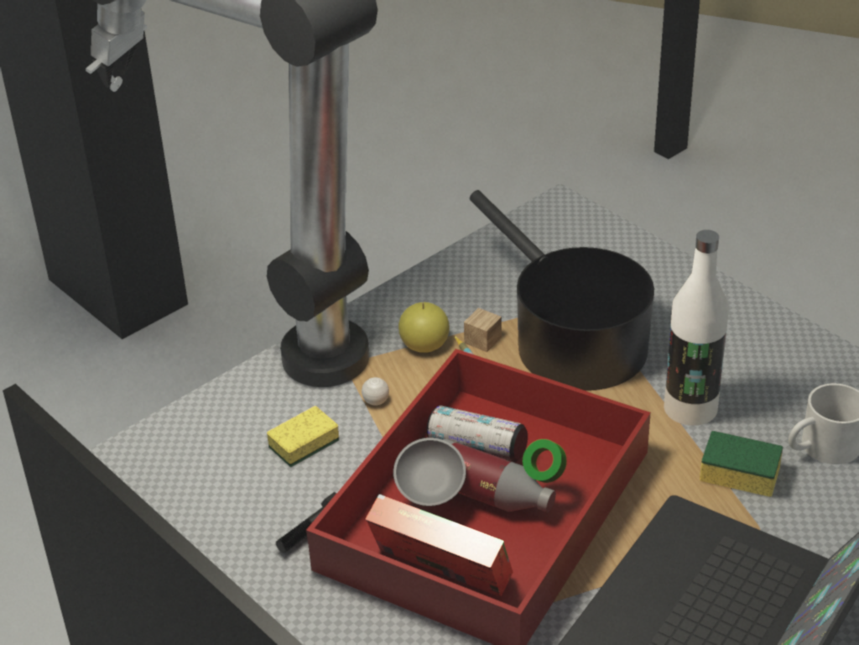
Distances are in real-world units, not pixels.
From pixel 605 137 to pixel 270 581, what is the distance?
2.705 meters

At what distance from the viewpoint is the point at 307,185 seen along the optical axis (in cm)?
209.8

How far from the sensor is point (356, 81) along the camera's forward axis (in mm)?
4769

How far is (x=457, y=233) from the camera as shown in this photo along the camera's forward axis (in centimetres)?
413.3

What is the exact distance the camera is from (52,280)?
400.6cm

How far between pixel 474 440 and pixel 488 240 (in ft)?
1.748

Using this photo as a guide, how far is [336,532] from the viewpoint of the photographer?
2047 millimetres

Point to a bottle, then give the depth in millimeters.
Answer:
(501, 482), 2057 millimeters

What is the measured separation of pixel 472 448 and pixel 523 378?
154 mm

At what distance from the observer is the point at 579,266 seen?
2.381 metres

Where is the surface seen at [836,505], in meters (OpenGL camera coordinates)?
(0.542, -0.243, -2.090)

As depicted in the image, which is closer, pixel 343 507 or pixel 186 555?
pixel 186 555

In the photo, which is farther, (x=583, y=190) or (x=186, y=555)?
(x=583, y=190)

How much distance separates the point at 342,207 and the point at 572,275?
0.423m

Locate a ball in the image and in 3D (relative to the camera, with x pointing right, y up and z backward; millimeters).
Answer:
[375, 391], at (-77, -99, -2245)

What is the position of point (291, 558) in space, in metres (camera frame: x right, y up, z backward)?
(-0.180, -0.307, -2.044)

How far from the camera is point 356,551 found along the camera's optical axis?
195.2 cm

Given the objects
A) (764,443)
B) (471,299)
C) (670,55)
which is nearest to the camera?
(764,443)

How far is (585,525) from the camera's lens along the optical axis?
6.577ft
